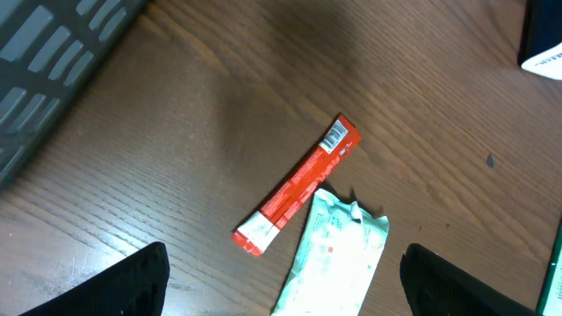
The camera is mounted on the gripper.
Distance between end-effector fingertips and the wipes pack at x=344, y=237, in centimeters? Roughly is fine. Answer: 17 cm
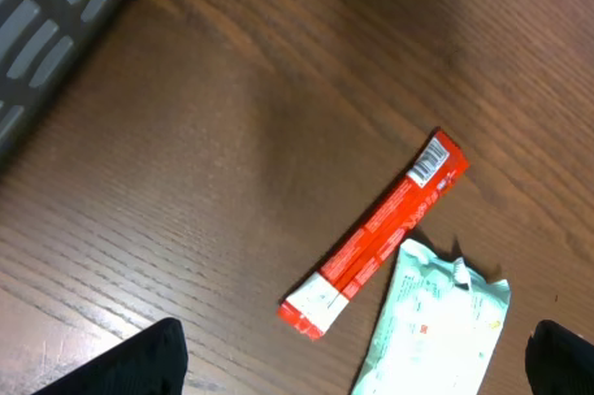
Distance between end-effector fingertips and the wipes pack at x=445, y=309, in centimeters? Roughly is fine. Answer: 17 cm
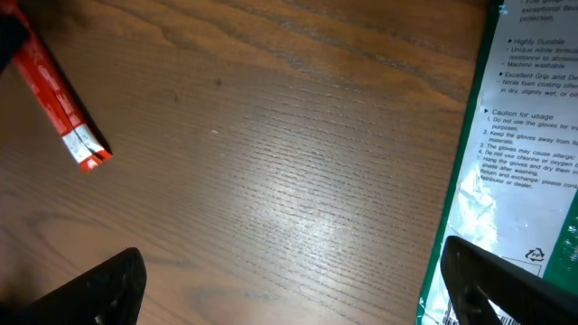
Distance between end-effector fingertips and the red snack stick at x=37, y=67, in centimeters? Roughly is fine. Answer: 27 cm
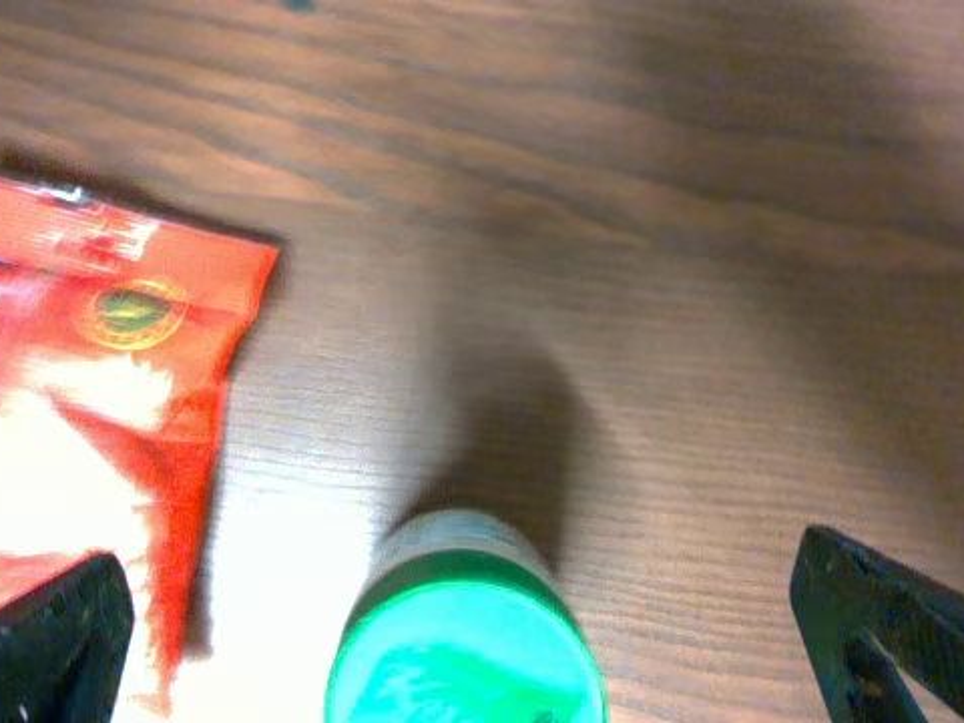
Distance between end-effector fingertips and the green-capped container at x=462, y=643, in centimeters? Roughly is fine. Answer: 5 cm
